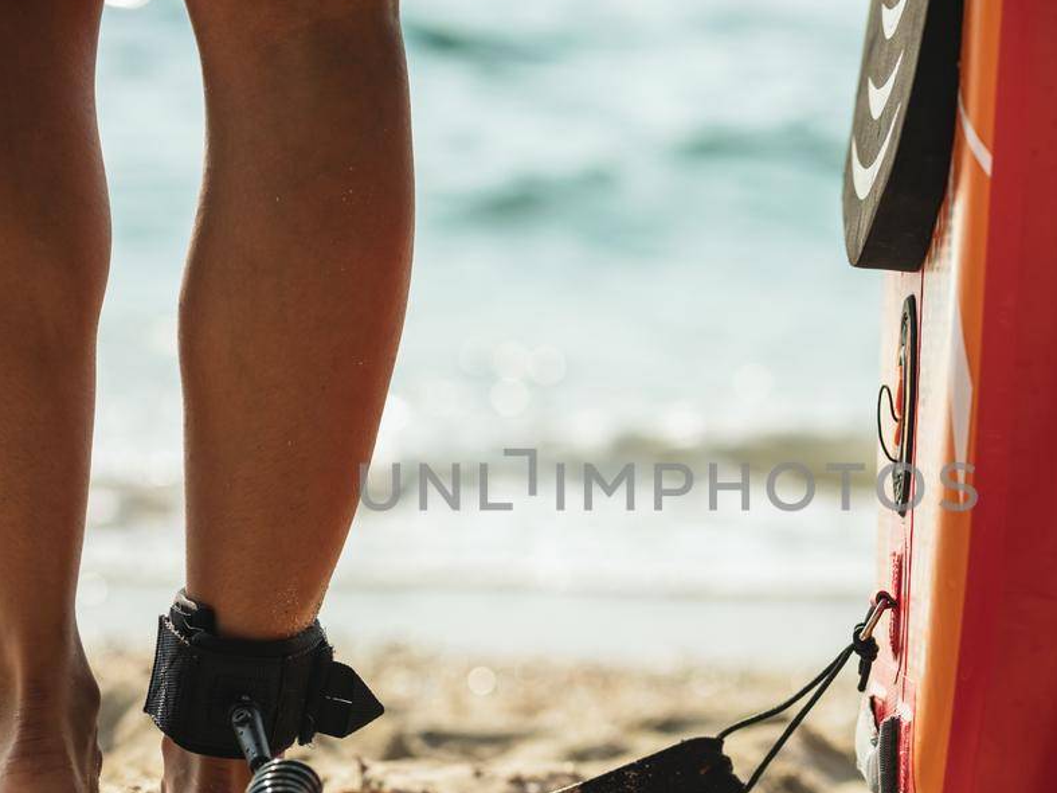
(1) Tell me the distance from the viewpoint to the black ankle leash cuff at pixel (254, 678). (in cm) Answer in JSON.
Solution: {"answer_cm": 115.2}
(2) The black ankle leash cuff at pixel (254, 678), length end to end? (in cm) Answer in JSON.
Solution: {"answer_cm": 10.7}
